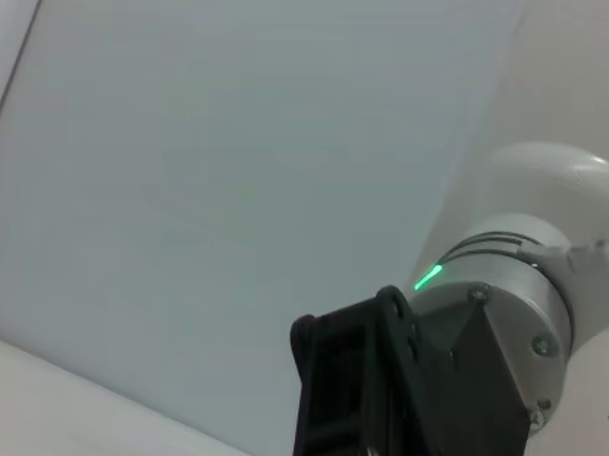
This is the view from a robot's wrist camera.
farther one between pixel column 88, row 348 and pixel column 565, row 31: pixel column 565, row 31
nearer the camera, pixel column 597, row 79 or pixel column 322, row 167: pixel column 322, row 167
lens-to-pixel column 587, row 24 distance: 114.9 centimeters
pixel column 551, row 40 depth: 112.9 centimeters
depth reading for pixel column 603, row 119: 116.2 centimeters
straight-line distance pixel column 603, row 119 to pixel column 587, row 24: 12.0 centimeters
